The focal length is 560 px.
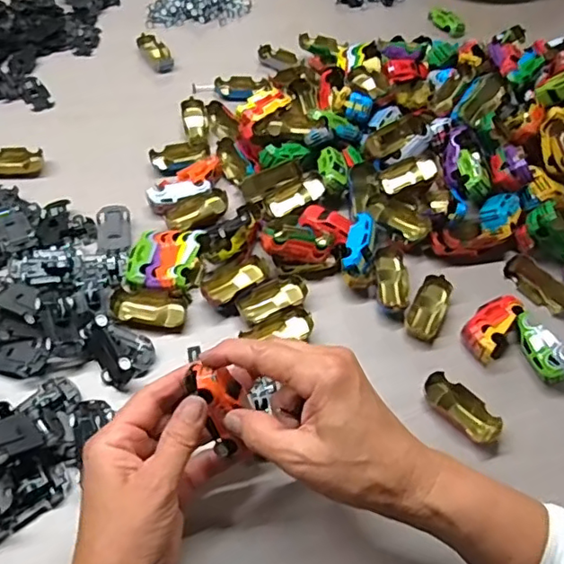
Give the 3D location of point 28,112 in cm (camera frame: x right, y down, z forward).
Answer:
(-29.4, -19.6, 63.7)

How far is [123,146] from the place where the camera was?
61.6 cm

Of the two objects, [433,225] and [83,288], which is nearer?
[83,288]

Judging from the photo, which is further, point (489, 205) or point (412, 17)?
point (412, 17)

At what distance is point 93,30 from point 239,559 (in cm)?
67.4

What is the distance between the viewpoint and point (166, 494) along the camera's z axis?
31.4 cm

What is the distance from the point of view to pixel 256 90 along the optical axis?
26.17 inches

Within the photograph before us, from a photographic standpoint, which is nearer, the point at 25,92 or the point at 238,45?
the point at 25,92

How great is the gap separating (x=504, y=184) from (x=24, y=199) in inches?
18.76

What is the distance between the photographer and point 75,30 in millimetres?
732

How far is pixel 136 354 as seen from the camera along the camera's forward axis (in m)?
0.46

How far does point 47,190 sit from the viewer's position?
21.96 inches

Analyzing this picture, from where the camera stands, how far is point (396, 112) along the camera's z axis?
2.048 ft

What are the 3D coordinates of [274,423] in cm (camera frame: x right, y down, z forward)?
(-0.5, 8.2, 33.4)

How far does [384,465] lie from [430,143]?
412 millimetres

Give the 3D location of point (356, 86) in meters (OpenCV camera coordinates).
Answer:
(0.086, -0.226, 0.636)

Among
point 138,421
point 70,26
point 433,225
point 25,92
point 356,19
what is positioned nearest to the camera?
point 138,421

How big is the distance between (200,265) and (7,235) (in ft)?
0.56

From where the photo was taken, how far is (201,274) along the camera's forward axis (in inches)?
20.64

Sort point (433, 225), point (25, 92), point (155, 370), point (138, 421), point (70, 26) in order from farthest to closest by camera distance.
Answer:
1. point (70, 26)
2. point (25, 92)
3. point (433, 225)
4. point (155, 370)
5. point (138, 421)

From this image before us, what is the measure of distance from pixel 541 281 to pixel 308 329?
9.18 inches

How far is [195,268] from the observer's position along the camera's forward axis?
52.3cm

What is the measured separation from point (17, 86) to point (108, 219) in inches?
10.03
